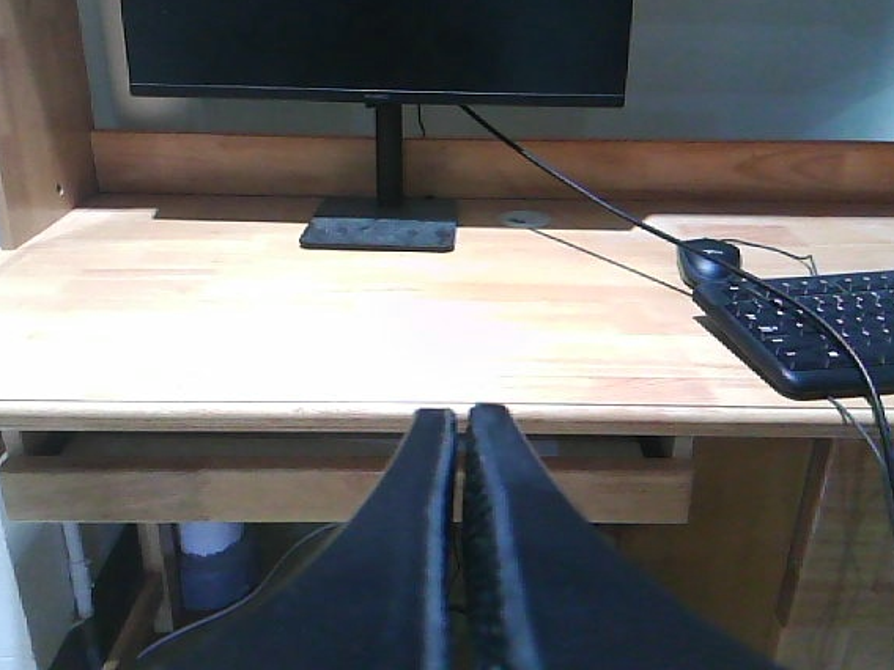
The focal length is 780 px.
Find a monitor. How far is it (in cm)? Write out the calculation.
Pixel: (376, 2)
Opposite edges: (129, 82), (625, 82)
Size in pixels = 625 − 129 = 496 px
Real size ≈ 52.3 cm
Distance from the camera = focal length × real size ÷ size in pixels = 780 × 52.3 ÷ 496 = 82.2 cm
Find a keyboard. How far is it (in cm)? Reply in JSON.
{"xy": [857, 327], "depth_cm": 62.9}
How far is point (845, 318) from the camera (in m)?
0.643
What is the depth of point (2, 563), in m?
0.959
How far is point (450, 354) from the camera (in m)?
0.633
